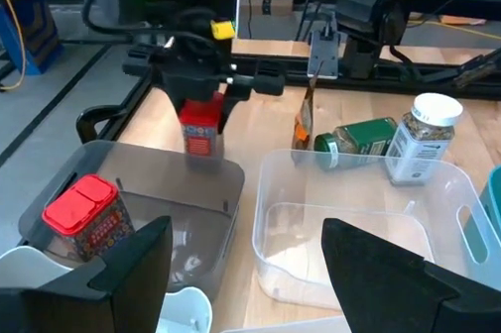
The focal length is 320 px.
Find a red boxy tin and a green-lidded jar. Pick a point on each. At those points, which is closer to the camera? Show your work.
Red boxy tin: pixel (86, 216), depth ~ 28.7 cm
Green-lidded jar: pixel (362, 138), depth ~ 40.2 cm
Depths: 28.7 < 40.2
Answer: red boxy tin
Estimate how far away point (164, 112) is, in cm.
54.0
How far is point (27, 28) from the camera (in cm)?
224.7
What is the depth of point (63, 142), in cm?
181.4
